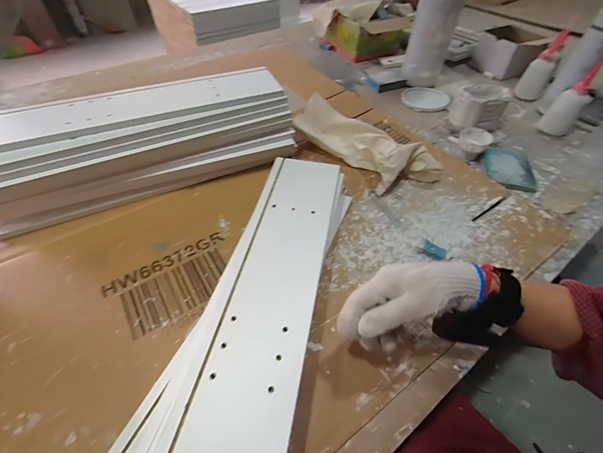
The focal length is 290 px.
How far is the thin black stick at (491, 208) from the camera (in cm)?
55.0
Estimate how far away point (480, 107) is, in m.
0.663
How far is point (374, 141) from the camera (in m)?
0.581
